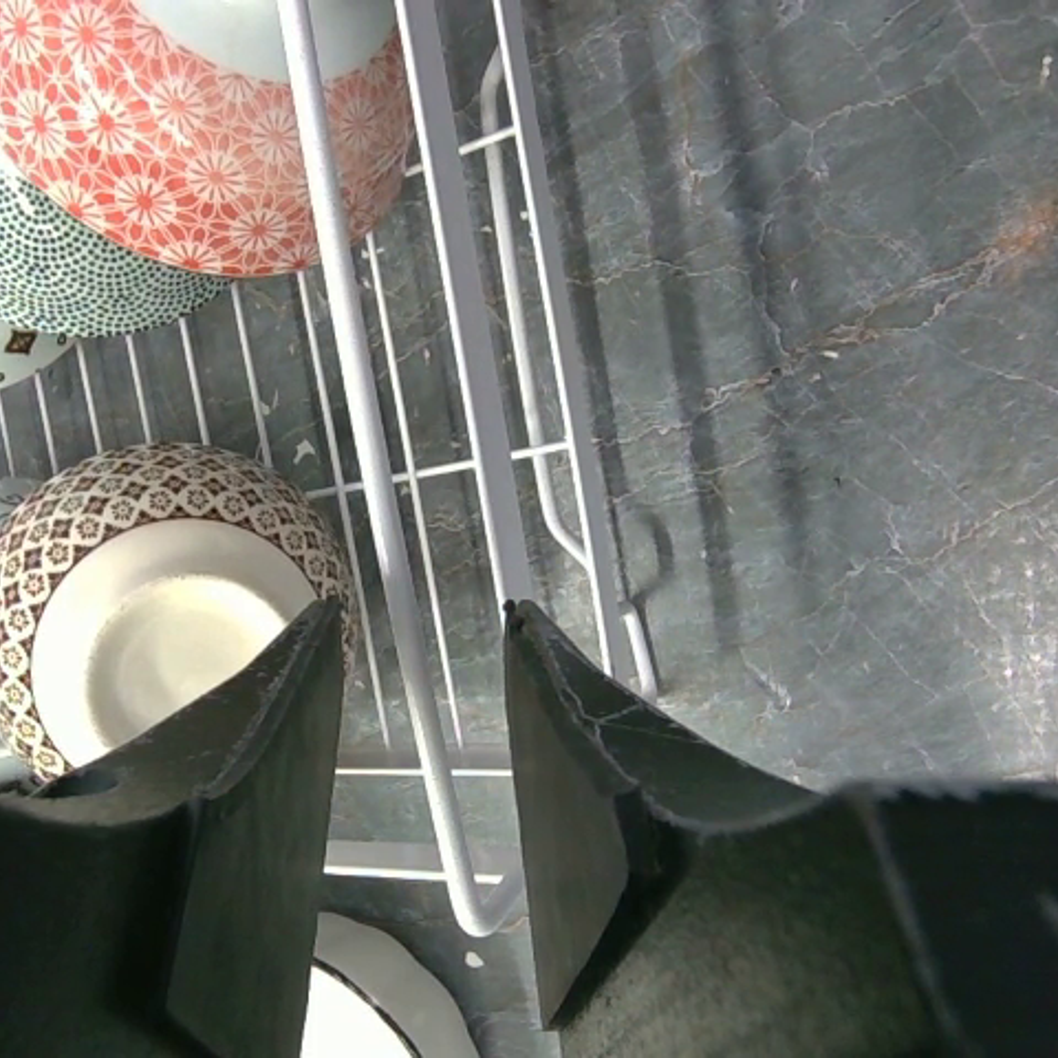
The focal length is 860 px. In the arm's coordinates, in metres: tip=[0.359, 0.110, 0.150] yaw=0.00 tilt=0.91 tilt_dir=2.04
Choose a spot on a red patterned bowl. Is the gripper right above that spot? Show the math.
Red patterned bowl: at (146, 111)
Going straight down, the gripper lands at: (421, 628)
Error right in the image ≈ -0.067 m
Error up in the image ≈ 0.098 m
Image right, in the arm's axes = (cos(yaw), sin(yaw)) = (cos(0.00), sin(0.00)) = (1.000, 0.000)
Image up, in the arm's axes = (-sin(yaw), cos(yaw)) = (0.000, 1.000)
Move = error right * image right + error up * image up = -0.067 * (1.000, 0.000) + 0.098 * (0.000, 1.000) = (-0.067, 0.098) m
Goal = tip + move = (0.359, 0.110) + (-0.067, 0.098) = (0.292, 0.208) m
Length of the move = sqrt((-0.067)^2 + 0.098^2) = 0.119 m
Lined up (within 0.02 m)? 0.119 >= 0.02, so no
